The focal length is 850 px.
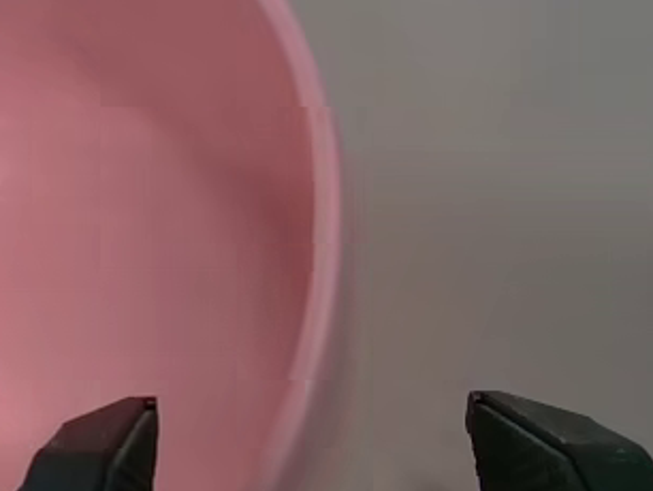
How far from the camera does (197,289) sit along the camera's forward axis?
6.27 inches

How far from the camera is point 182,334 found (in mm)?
158

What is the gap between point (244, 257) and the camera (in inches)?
6.14

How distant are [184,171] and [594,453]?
10.8 cm

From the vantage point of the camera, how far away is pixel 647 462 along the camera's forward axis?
7.7 cm

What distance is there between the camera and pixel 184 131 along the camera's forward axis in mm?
164

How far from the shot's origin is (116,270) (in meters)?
0.168

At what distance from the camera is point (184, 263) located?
163mm

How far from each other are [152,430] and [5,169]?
0.354 ft

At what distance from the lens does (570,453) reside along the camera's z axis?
0.256 feet

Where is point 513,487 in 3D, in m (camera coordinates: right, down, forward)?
(0.020, 0.026, 0.090)

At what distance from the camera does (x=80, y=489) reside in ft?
0.228

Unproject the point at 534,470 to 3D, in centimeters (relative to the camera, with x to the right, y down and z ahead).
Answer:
(2.1, 2.2, 8.4)

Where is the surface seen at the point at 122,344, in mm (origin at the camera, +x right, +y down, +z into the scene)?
(-40, 19, 162)
